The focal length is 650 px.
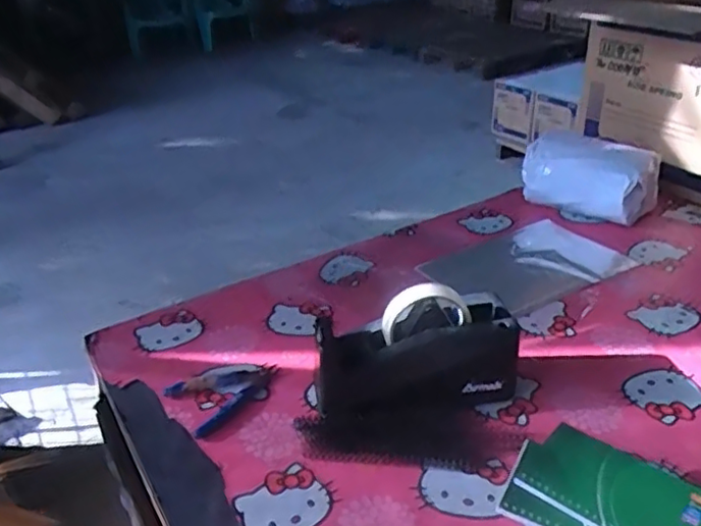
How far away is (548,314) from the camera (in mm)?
814

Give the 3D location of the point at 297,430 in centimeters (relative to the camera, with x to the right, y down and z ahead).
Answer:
(-5.3, 16.7, 64.6)

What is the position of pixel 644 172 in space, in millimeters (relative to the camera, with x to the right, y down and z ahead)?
(448, -137, 988)

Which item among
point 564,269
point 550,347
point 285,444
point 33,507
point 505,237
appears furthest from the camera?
point 33,507

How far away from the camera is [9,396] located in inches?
81.90

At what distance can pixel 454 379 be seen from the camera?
0.65m

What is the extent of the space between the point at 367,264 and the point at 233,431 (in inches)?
14.71

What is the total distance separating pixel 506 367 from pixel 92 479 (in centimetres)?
109.9

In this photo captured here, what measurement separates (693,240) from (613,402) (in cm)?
43.5

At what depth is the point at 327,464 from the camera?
1.999ft

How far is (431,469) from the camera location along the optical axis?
59.5 cm

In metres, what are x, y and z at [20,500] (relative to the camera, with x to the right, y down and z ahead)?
(-0.695, 0.499, 1.367)

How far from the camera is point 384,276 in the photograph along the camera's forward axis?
2.974 ft

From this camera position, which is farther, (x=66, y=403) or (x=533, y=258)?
(x=66, y=403)

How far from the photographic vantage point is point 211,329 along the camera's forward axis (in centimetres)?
81.5

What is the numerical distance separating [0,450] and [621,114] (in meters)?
1.82

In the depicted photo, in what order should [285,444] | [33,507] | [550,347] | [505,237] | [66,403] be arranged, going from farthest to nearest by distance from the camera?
[66,403], [33,507], [505,237], [550,347], [285,444]

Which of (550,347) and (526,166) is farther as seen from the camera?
(526,166)

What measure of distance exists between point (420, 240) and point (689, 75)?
50.6cm

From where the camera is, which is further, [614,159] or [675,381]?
[614,159]

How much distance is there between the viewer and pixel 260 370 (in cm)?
72.9

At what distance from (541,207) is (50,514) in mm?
1182

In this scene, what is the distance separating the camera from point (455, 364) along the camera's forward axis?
645 mm
